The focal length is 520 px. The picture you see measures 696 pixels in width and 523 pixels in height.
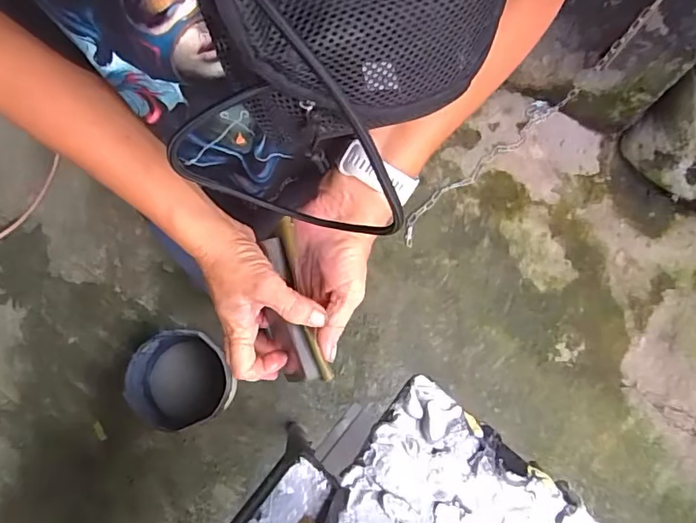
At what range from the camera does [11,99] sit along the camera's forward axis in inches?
14.07

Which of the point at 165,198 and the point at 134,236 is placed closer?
the point at 165,198

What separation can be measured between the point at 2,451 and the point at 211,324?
1.993ft

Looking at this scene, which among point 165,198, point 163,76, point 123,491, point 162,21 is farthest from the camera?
point 123,491

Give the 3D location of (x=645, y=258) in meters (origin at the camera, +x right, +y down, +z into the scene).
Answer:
(0.784, -0.008, 1.451)

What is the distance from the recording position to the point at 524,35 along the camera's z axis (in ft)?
1.345

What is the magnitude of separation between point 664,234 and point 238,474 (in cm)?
128.6

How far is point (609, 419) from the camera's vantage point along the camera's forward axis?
4.522ft

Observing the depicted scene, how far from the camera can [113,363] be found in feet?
4.401

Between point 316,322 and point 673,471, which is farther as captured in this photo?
point 673,471

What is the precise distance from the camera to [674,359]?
1.424 metres

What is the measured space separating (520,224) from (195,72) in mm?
1251

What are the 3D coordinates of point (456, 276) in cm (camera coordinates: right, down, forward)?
(29.0, 4.0, 143.9)

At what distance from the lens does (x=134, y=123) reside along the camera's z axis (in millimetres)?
400

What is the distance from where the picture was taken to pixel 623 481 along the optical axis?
52.22 inches

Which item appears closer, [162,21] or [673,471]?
[162,21]

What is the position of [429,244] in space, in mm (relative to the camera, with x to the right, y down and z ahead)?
(219, -45, 1449)

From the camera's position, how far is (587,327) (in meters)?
1.413

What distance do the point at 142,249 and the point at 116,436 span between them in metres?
0.495

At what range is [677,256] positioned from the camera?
1.447 meters

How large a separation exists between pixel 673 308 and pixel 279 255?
53.14 inches

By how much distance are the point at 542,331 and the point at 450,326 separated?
0.240 metres

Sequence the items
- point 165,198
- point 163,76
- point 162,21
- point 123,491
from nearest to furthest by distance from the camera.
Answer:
point 162,21 < point 163,76 < point 165,198 < point 123,491
